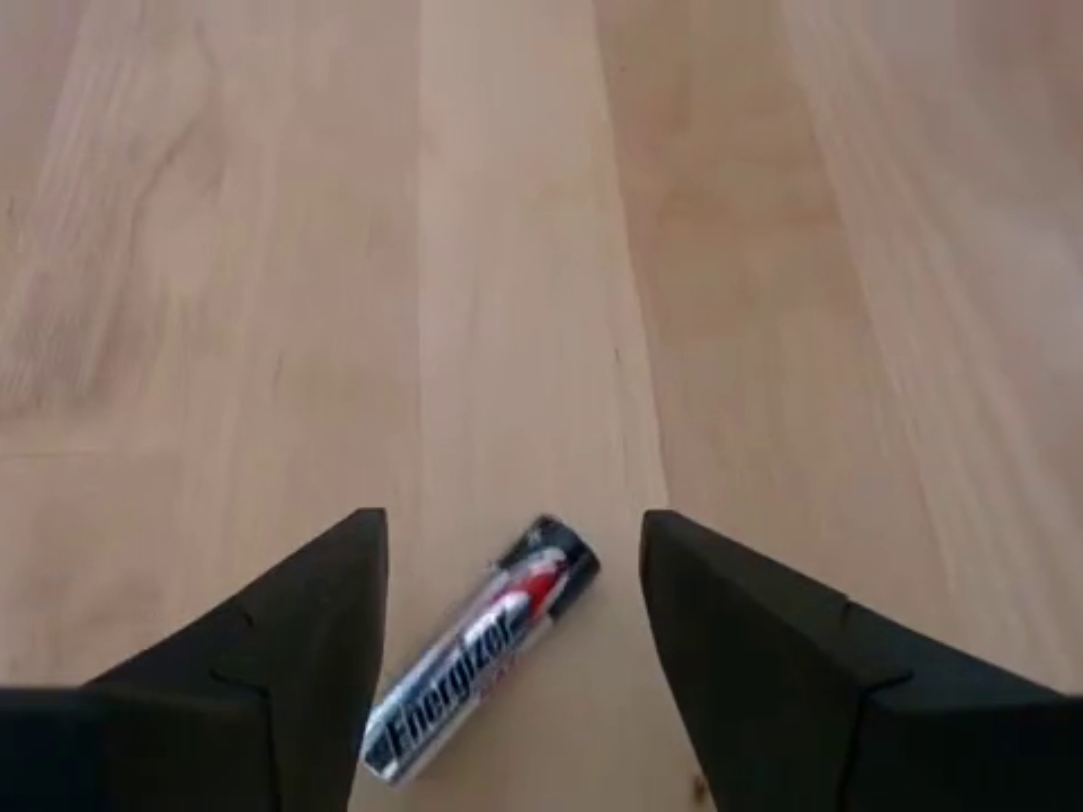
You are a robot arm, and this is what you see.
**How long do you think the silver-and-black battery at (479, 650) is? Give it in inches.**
Approximately 2.0 in.

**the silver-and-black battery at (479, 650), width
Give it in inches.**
Close to 0.5 in.

